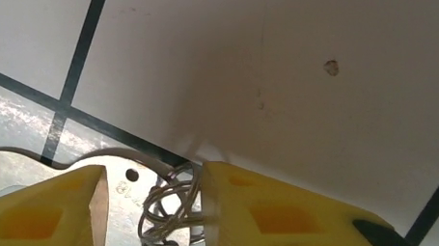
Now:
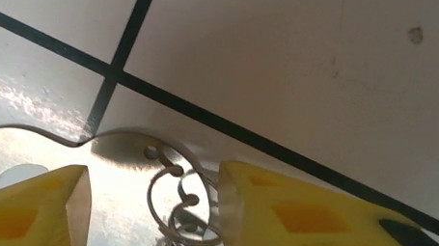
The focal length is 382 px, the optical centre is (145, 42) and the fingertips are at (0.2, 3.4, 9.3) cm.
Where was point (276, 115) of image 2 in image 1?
[214, 146]
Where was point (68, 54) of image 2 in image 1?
[22, 91]
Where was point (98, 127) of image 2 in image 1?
[53, 160]
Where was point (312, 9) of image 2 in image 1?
[235, 46]
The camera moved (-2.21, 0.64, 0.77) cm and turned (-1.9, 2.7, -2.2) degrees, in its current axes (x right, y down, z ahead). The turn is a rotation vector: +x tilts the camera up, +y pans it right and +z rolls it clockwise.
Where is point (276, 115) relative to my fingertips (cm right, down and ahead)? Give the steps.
Same point in image 1: (214, 146)
Lens distortion: small
Without the rotation = (214, 146) rotated by (1.9, -2.7, 2.2) degrees = (191, 134)
Disparity in x = 191 - 276 = -85 px
Pixels from centre = 191 - 145 = 46 px
Depth = (focal length * move right - pixels from centre * move ahead) / disparity = (382 * (-2.21) - 46 * 0.77) / (-85) = (-844.22 - 35.42) / (-85) = -879.64 / (-85) = 10.3 cm
Right of the camera = (x - centre x) * depth / focal length = (276 - 145) * 10.3 / 382 = 3.5 cm
Down from the camera = (y - centre y) * depth / focal length = (115 - 42) * 10.3 / 382 = 2.0 cm
From the fingertips = (right, down, depth) - fingertips = (3.5, 2.0, 10.3) - (0.2, 3.4, 9.3) = (3.3, -1.4, 1.0) cm
Between the fingers? no
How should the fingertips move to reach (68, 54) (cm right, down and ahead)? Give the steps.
Same point in image 1: (22, 91)
Lens distortion: small
Without the rotation = (22, 91) rotated by (1.9, -2.7, 2.2) degrees = (1, 74)
Disparity in x = 1 - 68 = -67 px
Pixels from centre = 1 - 145 = -144 px
Depth = (focal length * move right - pixels from centre * move ahead) / disparity = (382 * (-2.21) - (-144) * 0.77) / (-67) = (-844.22 - (-110.88)) / (-67) = -733.34 / (-67) = 10.9 cm
Right of the camera = (x - centre x) * depth / focal length = (68 - 145) * 10.9 / 382 = -2.2 cm
Down from the camera = (y - centre y) * depth / focal length = (54 - 42) * 10.9 / 382 = 0.3 cm
From the fingertips = (right, down, depth) - fingertips = (-2.2, 0.3, 10.9) - (0.2, 3.4, 9.3) = (-2.4, -3.1, 1.6) cm
Between the fingers? no
